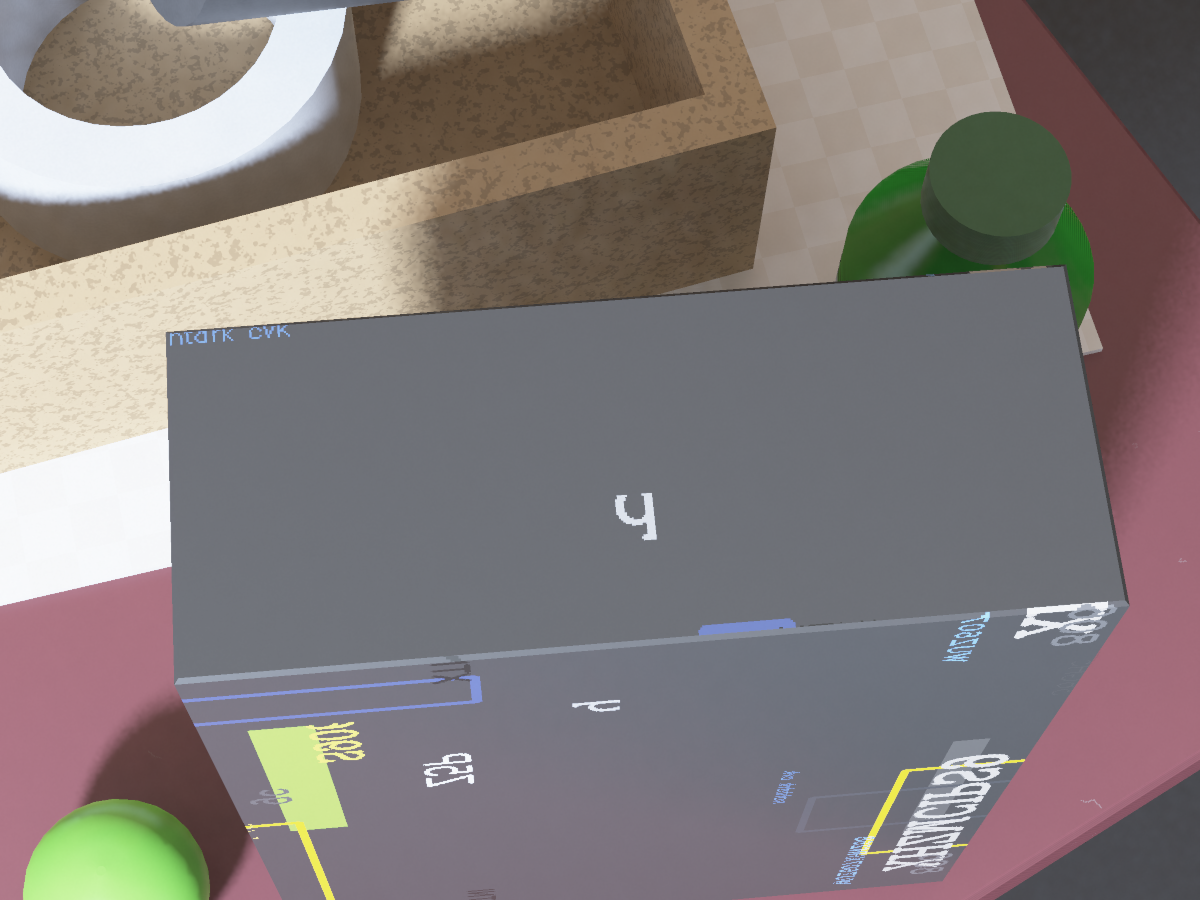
Input: distance camera the box at pixel (637, 583)
Output: Estimated at 15.4 inches.
Input: How far is pixel (148, 791) from me, looking through this camera?
Output: Looks like 23.2 inches.
Input: Tell me if pixel (26, 112) is beyond 20 inches from the camera. Return a boolean.
Output: True
Input: How far from the camera would you say pixel (119, 317) is?
Output: It's about 22.2 inches away.
